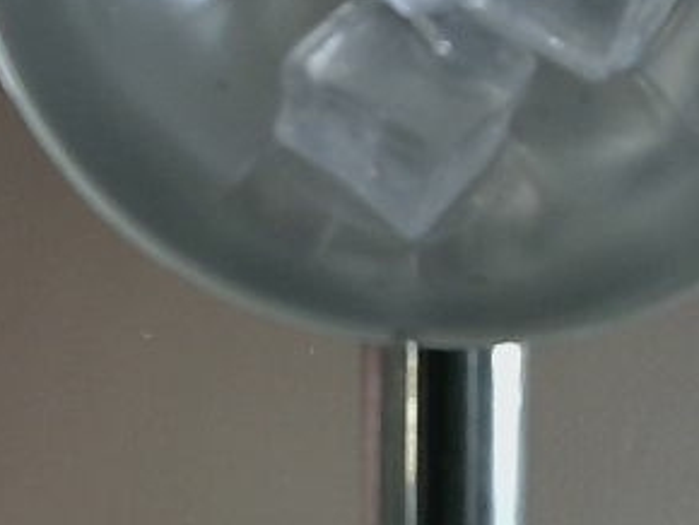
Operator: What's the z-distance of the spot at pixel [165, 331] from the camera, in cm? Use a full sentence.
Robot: The distance from the camera to the spot at pixel [165, 331] is 33.6 cm.
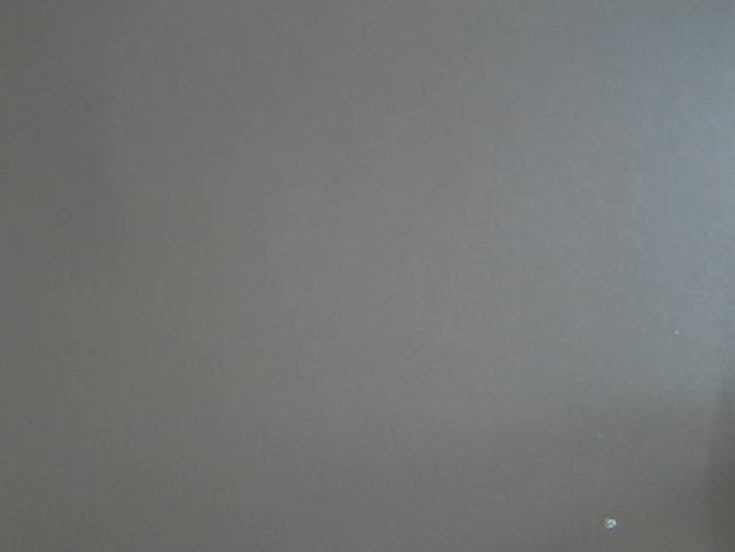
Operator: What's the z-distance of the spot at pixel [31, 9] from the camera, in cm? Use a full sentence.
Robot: The distance from the camera to the spot at pixel [31, 9] is 28.7 cm.
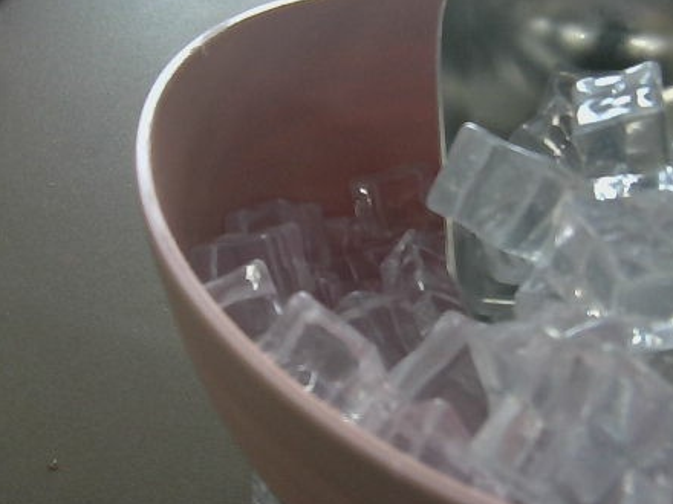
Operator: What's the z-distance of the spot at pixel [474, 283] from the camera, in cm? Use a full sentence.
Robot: The distance from the camera to the spot at pixel [474, 283] is 17.4 cm.
